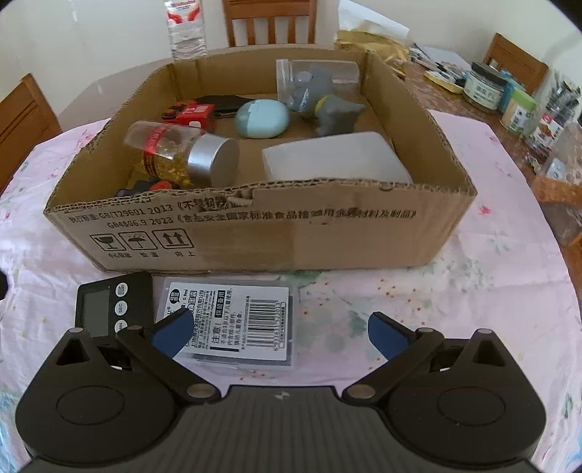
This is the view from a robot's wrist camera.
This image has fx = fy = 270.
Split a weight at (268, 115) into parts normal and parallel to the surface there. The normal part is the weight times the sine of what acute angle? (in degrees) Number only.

72

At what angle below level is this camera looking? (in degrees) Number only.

55

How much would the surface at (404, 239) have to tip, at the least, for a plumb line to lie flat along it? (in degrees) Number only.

1

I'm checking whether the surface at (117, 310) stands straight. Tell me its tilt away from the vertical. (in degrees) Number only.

86

